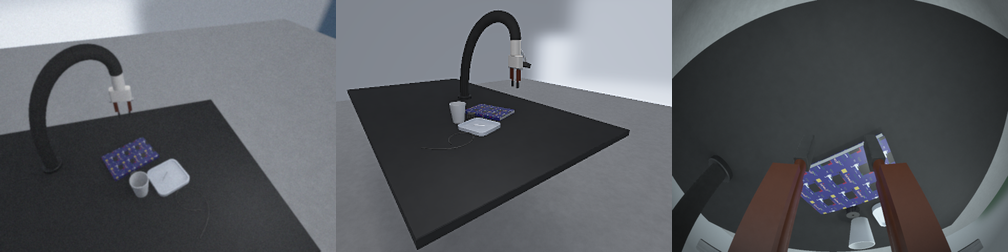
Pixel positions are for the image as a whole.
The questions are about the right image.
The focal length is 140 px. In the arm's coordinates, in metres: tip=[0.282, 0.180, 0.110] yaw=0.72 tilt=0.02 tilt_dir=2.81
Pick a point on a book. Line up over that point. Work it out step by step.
Book: pixel (842, 179)
Where the gripper would land: (840, 106)
Error right in the image ≈ 0.006 m
Error up in the image ≈ -0.150 m
Image right, in the arm's axes = (cos(yaw), sin(yaw)) = (cos(0.72), sin(0.72)) = (0.752, 0.659)
Image up, in the arm's axes = (-sin(yaw), cos(yaw)) = (-0.659, 0.752)
Move = error right × image right + error up × image up = 0.006 × (0.752, 0.659) + (-0.150) × (-0.659, 0.752) = (0.103, -0.109) m
New position = tip + move = (0.282, 0.180) + (0.103, -0.109) = (0.385, 0.071) m
Distance to move = √(0.103² + (-0.109)²) = 0.150 m
Lined up to begin with (within 0.02 m)? 0.150 ≥ 0.02, so no
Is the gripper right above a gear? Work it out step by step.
Gear: pixel (852, 212)
Where the gripper would land: (840, 106)
Error right in the image ≈ 0.033 m
Error up in the image ≈ -0.271 m
Image right, in the arm's axes = (cos(yaw), sin(yaw)) = (cos(0.72), sin(0.72)) = (0.752, 0.659)
Image up, in the arm's axes = (-sin(yaw), cos(yaw)) = (-0.659, 0.752)
Move = error right × image right + error up × image up = 0.033 × (0.752, 0.659) + (-0.271) × (-0.659, 0.752) = (0.203, -0.182) m
New position = tip + move = (0.282, 0.180) + (0.203, -0.182) = (0.485, -0.002) m
Distance to move = √(0.203² + (-0.182)²) = 0.273 m
Lined up (within 0.02 m)? 0.273 ≥ 0.02, so no
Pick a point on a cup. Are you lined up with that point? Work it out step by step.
Cup: pixel (860, 234)
Where the gripper would land: (840, 106)
Error right in the image ≈ 0.056 m
Error up in the image ≈ -0.329 m
Image right, in the arm's axes = (cos(yaw), sin(yaw)) = (cos(0.72), sin(0.72)) = (0.752, 0.659)
Image up, in the arm's axes = (-sin(yaw), cos(yaw)) = (-0.659, 0.752)
Move = error right × image right + error up × image up = 0.056 × (0.752, 0.659) + (-0.329) × (-0.659, 0.752) = (0.259, -0.211) m
New position = tip + move = (0.282, 0.180) + (0.259, -0.211) = (0.541, -0.031) m
Distance to move = √(0.259² + (-0.211)²) = 0.334 m
Lined up (within 0.02 m)? 0.334 ≥ 0.02, so no
